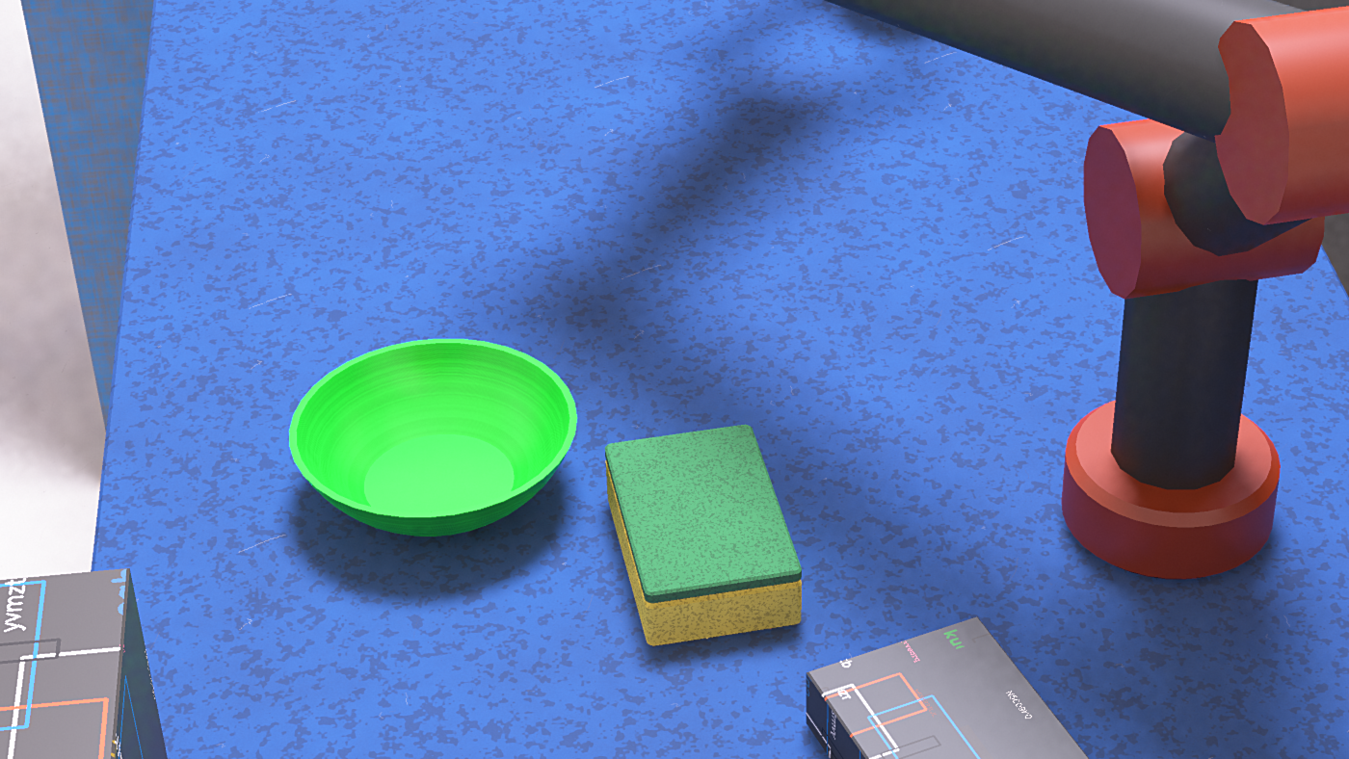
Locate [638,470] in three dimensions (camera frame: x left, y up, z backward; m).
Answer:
(0.015, -0.037, -1.096)

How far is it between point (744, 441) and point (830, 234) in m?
0.200

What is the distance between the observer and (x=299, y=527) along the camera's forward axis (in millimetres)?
1119

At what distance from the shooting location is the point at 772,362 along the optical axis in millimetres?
1201

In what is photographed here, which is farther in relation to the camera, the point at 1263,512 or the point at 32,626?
the point at 1263,512

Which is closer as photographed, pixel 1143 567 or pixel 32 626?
pixel 32 626

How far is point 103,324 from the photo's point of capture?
2313mm

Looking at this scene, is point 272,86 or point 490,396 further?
point 272,86

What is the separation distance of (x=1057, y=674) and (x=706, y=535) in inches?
5.80

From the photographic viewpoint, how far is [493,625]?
1.068 meters

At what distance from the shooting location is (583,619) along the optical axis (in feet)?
3.507

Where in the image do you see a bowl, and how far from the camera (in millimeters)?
(434, 434), 1159 millimeters

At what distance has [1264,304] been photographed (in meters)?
1.226

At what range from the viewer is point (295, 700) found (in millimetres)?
1037

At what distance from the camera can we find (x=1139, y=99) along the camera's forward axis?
35.80 inches

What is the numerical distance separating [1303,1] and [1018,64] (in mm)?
881

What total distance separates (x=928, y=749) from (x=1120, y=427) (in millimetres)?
177

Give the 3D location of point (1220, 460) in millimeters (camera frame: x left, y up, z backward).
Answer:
(-217, -32, -1066)
